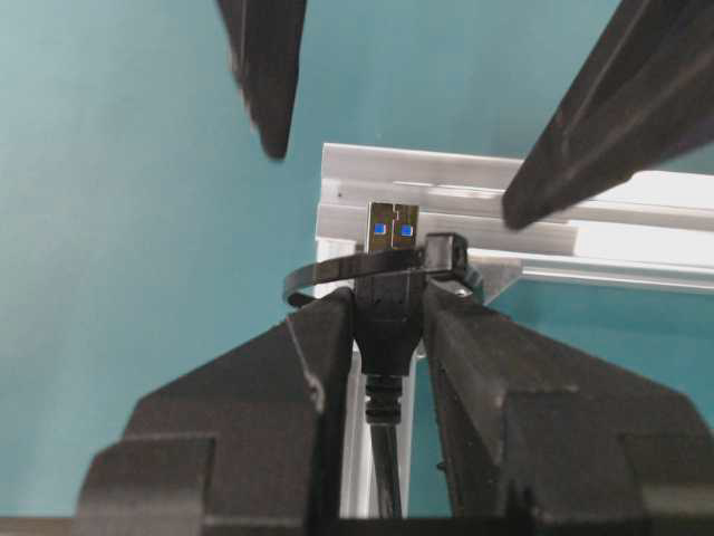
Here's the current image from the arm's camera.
The real-world distance between the spot at pixel [686, 433] and the spot at pixel [206, 290] is approximately 0.16 metres.
The spot at pixel [56, 305] lies at roughly 0.22 metres from the camera.
From the spot at pixel [231, 237] to the spot at pixel [56, 305] it is 0.06 metres.
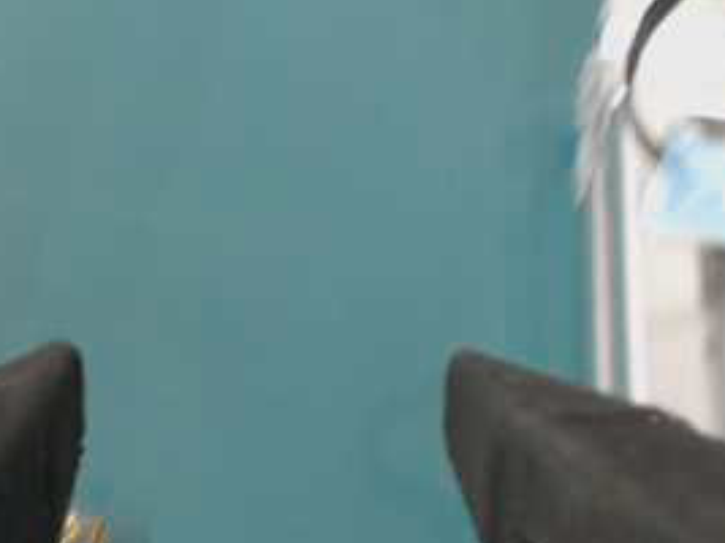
The real-world distance between the spot at pixel [232, 376] and the spot at pixel [606, 85] is approximately 0.08 metres.
The spot at pixel [481, 240] lies at roughly 0.30 metres from the camera.
From the spot at pixel [31, 400] to the spot at pixel [313, 300] it is 0.16 metres.
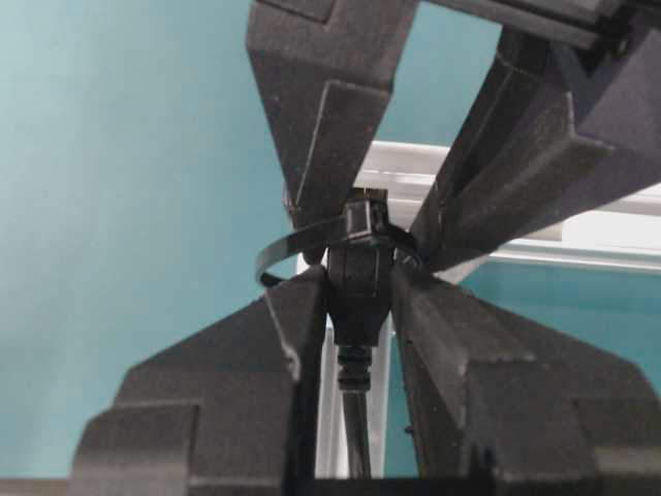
The real-world distance between the spot at pixel [440, 115] and the spot at pixel [151, 197] is approximately 0.10 metres.
The spot at pixel [117, 259] lies at roughly 0.22 metres from the camera.
From the spot at pixel [23, 298] to the spot at pixel [119, 341] it is 0.03 metres.
